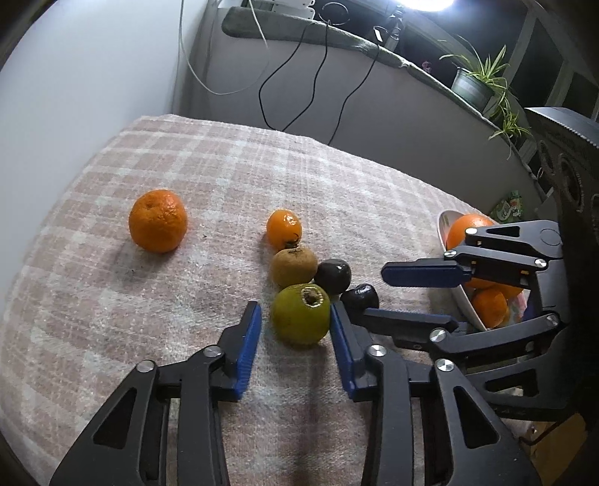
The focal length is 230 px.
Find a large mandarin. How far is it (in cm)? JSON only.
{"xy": [158, 221], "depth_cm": 11.3}
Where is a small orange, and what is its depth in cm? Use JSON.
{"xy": [283, 229], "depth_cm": 15.0}
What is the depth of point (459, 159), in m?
0.574
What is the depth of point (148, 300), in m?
0.108
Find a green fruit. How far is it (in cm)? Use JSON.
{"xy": [301, 314], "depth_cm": 10.8}
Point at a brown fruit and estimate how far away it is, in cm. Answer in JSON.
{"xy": [294, 266], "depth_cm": 13.3}
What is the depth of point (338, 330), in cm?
9.4
